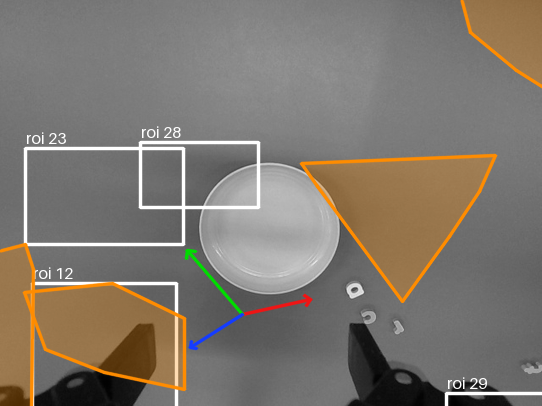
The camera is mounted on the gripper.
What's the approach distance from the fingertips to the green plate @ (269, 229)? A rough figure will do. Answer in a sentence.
The along-axis distance from the fingertips to the green plate @ (269, 229) works out to 32 centimetres.
